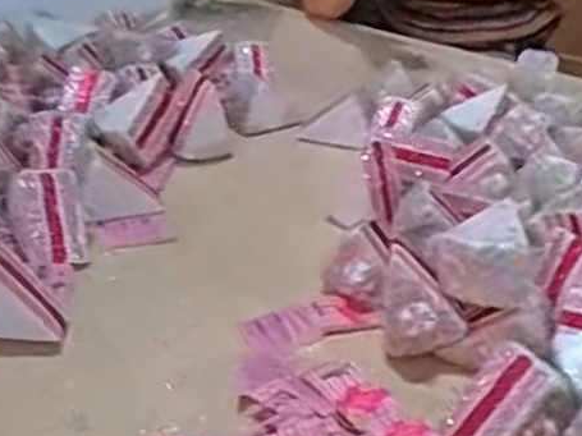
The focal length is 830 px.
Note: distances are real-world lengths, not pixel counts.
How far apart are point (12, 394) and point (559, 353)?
1.316 feet

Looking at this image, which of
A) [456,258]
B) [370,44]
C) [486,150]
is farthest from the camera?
[370,44]

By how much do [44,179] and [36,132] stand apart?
160 millimetres

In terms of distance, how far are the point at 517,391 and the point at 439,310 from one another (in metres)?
0.095

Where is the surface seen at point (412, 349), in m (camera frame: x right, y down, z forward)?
(0.096, 0.104, 0.648)

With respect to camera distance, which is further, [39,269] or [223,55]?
[223,55]

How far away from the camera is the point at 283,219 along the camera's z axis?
828 mm

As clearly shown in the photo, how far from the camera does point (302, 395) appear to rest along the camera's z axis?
1.929 ft

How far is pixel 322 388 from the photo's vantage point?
0.592 m

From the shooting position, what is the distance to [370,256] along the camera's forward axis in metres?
0.692

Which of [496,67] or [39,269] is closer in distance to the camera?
[39,269]

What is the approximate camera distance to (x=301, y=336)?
2.197 ft

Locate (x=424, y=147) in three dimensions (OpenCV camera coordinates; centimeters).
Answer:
(14.4, -7.6, 88.6)

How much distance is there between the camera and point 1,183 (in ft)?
2.549

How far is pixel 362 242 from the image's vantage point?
69.8cm

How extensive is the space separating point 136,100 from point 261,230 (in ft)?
0.719

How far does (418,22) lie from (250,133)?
1.865 ft

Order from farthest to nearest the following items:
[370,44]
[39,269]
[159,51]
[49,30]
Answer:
[370,44] > [49,30] > [159,51] > [39,269]

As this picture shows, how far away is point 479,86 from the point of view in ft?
3.347

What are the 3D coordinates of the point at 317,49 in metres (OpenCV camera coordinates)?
(0.043, -0.266, 1.301)

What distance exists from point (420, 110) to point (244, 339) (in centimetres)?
43.4

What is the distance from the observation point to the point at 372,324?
693 mm

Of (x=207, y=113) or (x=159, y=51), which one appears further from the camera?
(x=159, y=51)
